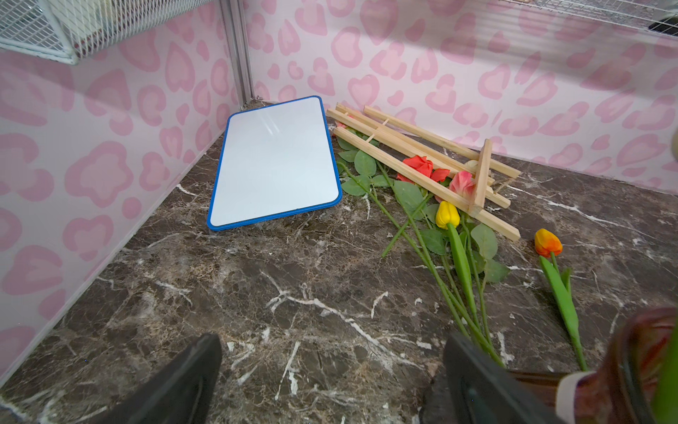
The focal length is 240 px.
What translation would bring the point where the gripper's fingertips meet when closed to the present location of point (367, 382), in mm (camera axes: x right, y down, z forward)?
(39, 127, 167)

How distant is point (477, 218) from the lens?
0.380 meters

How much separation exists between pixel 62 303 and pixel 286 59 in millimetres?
567

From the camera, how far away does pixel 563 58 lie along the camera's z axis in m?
0.440

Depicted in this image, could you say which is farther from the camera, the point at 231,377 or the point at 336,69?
the point at 336,69

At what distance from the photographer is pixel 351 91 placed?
0.571 metres

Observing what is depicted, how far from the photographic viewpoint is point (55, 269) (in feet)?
0.990

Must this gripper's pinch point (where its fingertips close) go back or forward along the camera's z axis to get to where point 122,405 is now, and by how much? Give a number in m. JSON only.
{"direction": "back", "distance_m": 0.034}

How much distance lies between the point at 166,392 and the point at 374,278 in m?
0.297

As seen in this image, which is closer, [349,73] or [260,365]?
[260,365]

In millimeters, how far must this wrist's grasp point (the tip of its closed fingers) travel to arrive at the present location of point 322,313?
218

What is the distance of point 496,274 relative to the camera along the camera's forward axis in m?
0.351

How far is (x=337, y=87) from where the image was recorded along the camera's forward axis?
0.571 metres

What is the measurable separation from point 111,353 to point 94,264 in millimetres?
159

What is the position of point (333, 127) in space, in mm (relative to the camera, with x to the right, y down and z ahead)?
(4, -185, 557)

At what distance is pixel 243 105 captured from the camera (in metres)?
0.623

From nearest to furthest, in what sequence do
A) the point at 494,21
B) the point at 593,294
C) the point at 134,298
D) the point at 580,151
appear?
1. the point at 134,298
2. the point at 593,294
3. the point at 494,21
4. the point at 580,151

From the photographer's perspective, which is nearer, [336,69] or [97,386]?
[97,386]

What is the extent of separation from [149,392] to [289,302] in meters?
0.250

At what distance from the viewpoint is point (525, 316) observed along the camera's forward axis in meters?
0.326

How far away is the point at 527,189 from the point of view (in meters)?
0.484

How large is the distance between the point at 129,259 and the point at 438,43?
62.9cm

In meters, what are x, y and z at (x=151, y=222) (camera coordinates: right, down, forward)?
(-0.270, 0.015, 0.357)

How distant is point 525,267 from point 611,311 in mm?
116

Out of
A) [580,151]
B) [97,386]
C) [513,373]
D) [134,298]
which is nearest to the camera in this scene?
[513,373]

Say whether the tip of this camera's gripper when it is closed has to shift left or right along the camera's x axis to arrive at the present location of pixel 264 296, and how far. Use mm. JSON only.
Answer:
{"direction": "left", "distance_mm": 87}

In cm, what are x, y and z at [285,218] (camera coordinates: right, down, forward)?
(-7.5, 1.1, 38.6)
